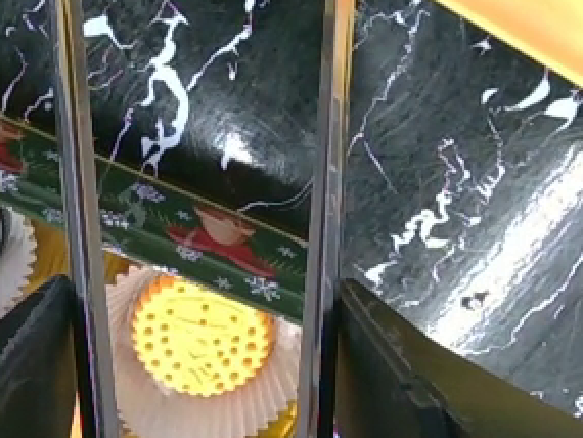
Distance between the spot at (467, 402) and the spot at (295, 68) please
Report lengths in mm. 179 mm.
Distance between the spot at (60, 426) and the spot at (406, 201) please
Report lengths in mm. 169 mm.
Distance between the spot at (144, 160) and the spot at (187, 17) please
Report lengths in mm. 50 mm.
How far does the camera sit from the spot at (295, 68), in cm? 25.4 cm.
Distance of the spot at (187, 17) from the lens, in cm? 24.6 cm.
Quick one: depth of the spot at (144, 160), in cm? 26.5 cm.
